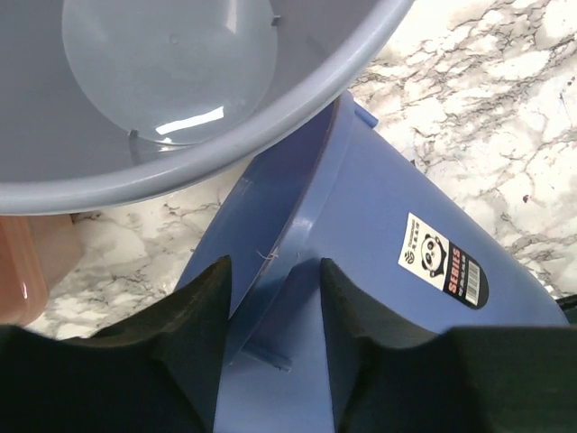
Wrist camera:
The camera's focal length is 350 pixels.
deeper object, the spot at pixel (443,324) vs the spot at pixel (323,234) = The spot at pixel (443,324)
camera depth of the spot at pixel (432,151) = 39 cm
the spot at pixel (495,171) or the spot at pixel (370,251) in front = The spot at pixel (370,251)
which nearer the spot at pixel (184,329) vs the spot at pixel (219,126) = The spot at pixel (184,329)
